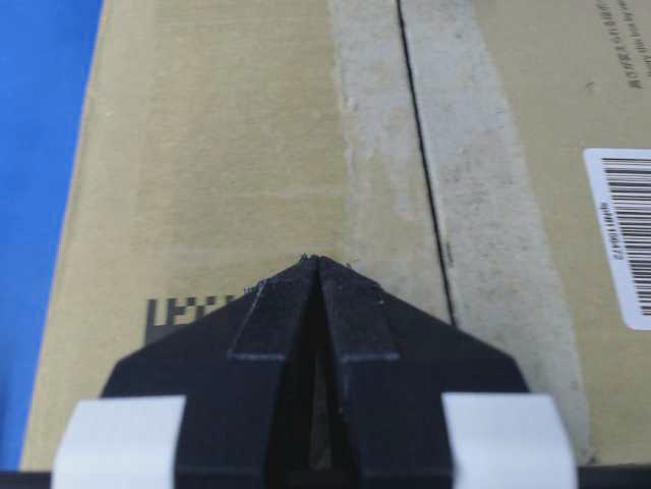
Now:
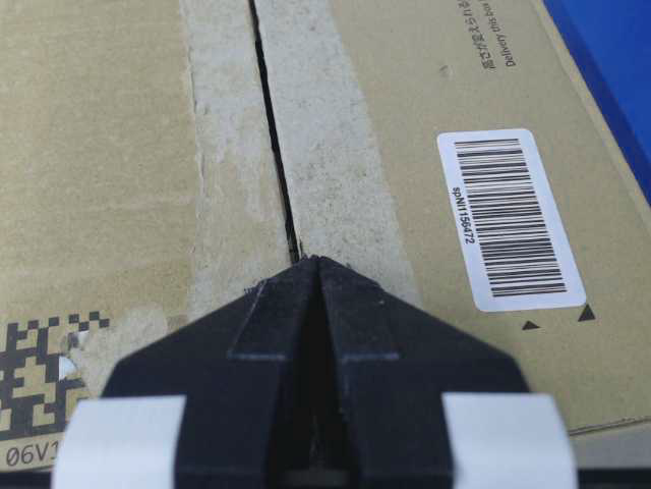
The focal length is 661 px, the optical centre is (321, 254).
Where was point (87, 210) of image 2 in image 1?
[241, 196]
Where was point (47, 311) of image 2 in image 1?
[204, 289]
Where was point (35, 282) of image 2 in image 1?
[192, 261]
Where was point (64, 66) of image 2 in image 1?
[218, 55]
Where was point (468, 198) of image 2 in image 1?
[616, 214]
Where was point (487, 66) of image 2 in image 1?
[634, 86]
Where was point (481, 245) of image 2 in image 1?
[630, 262]
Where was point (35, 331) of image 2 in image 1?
[193, 308]
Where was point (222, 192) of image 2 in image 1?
[371, 188]
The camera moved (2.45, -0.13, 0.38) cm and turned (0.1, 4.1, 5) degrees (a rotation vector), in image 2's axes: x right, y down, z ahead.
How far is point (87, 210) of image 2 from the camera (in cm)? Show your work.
Same point in image 1: (241, 196)
Lens distortion: small
Without the rotation = (241, 196) rotated by (-0.1, -4.1, -5) degrees = (188, 206)
Shift in x = 188 − 87 = 101 px
Pixels from centre = 188 − 321 = -133 px
Depth = (focal length × move right − pixels from centre × move ahead) / shift = (661 × 2.45 − (-133) × 0.38) / 101 = (1619.45 − (-50.54)) / 101 = 1669.99 / 101 = 16.5 cm
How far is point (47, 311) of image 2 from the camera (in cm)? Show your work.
Same point in image 1: (204, 289)
Lens distortion: small
Without the rotation = (204, 289) rotated by (-0.1, -4.1, -5) degrees = (158, 303)
Shift in x = 158 − 47 = 111 px
Pixels from centre = 158 − 321 = -163 px
Depth = (focal length × move right − pixels from centre × move ahead) / shift = (661 × 2.45 − (-163) × 0.38) / 111 = (1619.45 − (-61.94)) / 111 = 1681.39 / 111 = 15.1 cm
